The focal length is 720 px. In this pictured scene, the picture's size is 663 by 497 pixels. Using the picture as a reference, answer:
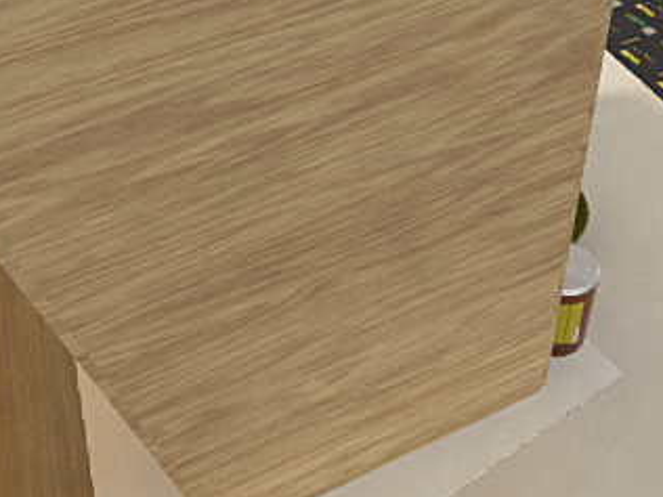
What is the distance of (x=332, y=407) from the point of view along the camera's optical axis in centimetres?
60.3

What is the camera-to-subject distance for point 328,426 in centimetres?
62.3

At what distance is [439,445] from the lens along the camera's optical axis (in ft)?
2.402

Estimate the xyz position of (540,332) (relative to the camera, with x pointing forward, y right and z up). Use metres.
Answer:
(0.659, 0.191, -0.077)

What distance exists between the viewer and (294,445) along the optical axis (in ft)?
2.042

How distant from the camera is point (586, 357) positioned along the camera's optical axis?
770 mm

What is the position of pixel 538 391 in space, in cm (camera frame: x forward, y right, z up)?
(75.1, 21.6, -14.9)

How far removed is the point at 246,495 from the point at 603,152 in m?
0.640

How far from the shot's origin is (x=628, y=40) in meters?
2.198

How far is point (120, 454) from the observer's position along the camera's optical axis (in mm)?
779

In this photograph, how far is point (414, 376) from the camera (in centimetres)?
62.1

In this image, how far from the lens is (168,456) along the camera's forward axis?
1.819 ft

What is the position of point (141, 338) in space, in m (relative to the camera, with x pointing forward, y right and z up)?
(0.448, -0.116, -0.055)
